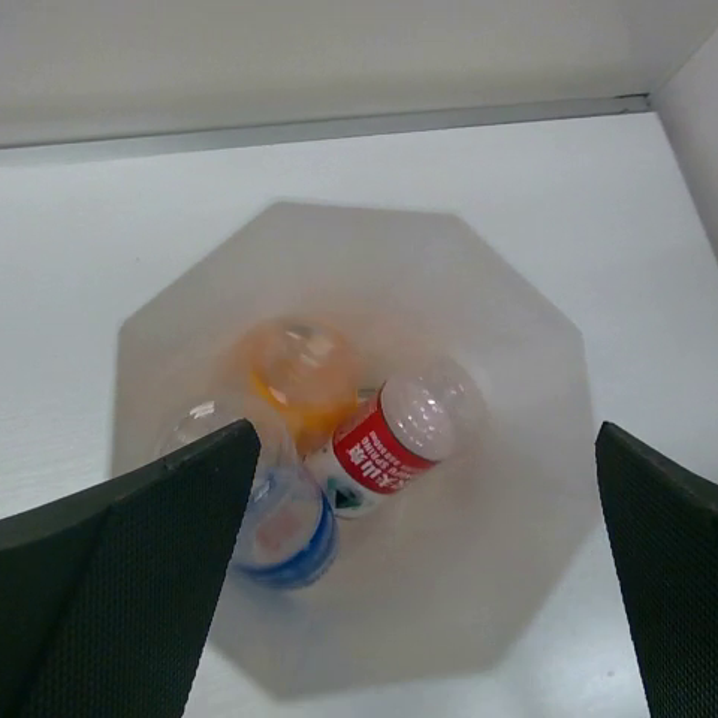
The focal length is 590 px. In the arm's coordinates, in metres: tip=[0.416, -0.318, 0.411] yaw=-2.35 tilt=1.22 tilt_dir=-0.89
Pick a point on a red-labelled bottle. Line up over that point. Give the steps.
Red-labelled bottle: at (395, 446)
Going straight down, the gripper lands at: (324, 505)
Gap right in the picture ≈ 0.039 m
Gap up in the picture ≈ 0.036 m
Picture right, in the arm's axes = (cos(yaw), sin(yaw)) = (cos(-2.35), sin(-2.35)) = (-0.703, -0.711)
Picture up, in the arm's axes = (-sin(yaw), cos(yaw)) = (0.711, -0.703)
Move = gap right × picture right + gap up × picture up = 0.039 × (-0.703, -0.711) + 0.036 × (0.711, -0.703) = (-0.002, -0.053) m
New position = tip + move = (0.416, -0.318) + (-0.002, -0.053) = (0.414, -0.371) m
Length of the move = √((-0.002)² + (-0.053)²) = 0.053 m
Lined up already (within 0.02 m)? 0.053 ≥ 0.02, so no
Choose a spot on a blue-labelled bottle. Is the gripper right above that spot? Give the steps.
Blue-labelled bottle: at (290, 539)
Going straight down, the gripper lands at: (324, 505)
Gap right in the picture ≈ -0.019 m
Gap up in the picture ≈ -0.021 m
Picture right, in the arm's axes = (cos(yaw), sin(yaw)) = (cos(-2.35), sin(-2.35)) = (-0.703, -0.711)
Picture up, in the arm's axes = (-sin(yaw), cos(yaw)) = (0.711, -0.703)
Move = gap right × picture right + gap up × picture up = -0.019 × (-0.703, -0.711) + (-0.021) × (0.711, -0.703) = (-0.002, 0.028) m
New position = tip + move = (0.416, -0.318) + (-0.002, 0.028) = (0.414, -0.290) m
Length of the move = √((-0.002)² + 0.028²) = 0.028 m
Lined up (within 0.02 m)? 0.028 ≥ 0.02, so no
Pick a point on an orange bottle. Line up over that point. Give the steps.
Orange bottle: at (301, 367)
Going straight down, the gripper lands at: (324, 505)
Gap right in the picture ≈ -0.021 m
Gap up in the picture ≈ 0.087 m
Picture right, in the arm's axes = (cos(yaw), sin(yaw)) = (cos(-2.35), sin(-2.35)) = (-0.703, -0.711)
Picture up, in the arm's axes = (-sin(yaw), cos(yaw)) = (0.711, -0.703)
Move = gap right × picture right + gap up × picture up = -0.021 × (-0.703, -0.711) + 0.087 × (0.711, -0.703) = (0.077, -0.046) m
New position = tip + move = (0.416, -0.318) + (0.077, -0.046) = (0.493, -0.364) m
Length of the move = √(0.077² + (-0.046)²) = 0.090 m
Lined up already (within 0.02 m)? 0.090 ≥ 0.02, so no
